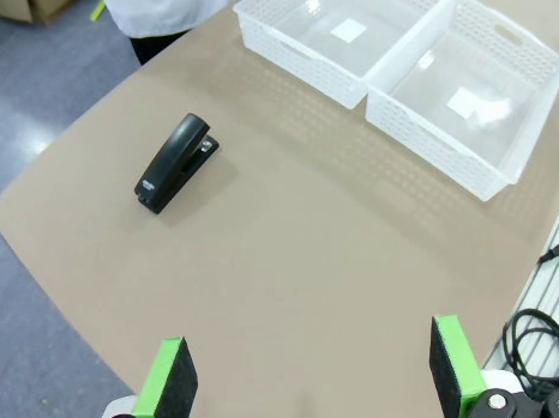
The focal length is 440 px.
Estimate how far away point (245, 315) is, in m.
0.46
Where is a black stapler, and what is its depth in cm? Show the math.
Position in the image: (188, 145)
Endpoints: (140, 200), (207, 125)
Size in the image = √((207 - 140)² + (200 - 125)²) = 101 px
True size ≈ 11.5 cm
Depth = focal length × true size / size in the image = 440 × 11.5 / 101 = 50.1 cm
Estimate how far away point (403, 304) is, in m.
0.46
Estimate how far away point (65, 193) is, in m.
0.52
